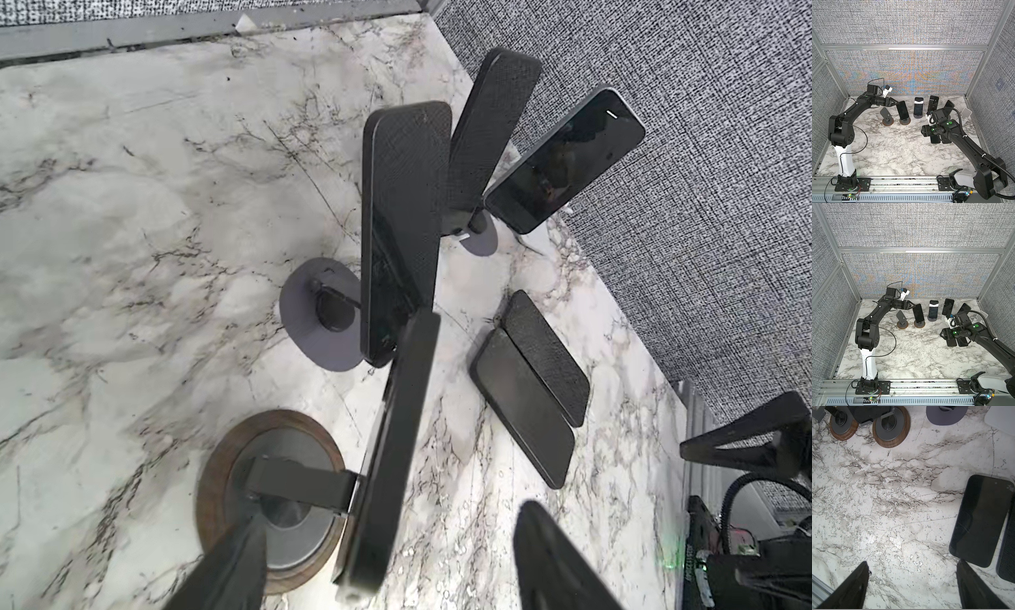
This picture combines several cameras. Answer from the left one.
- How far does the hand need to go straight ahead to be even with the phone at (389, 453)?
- 15 millimeters
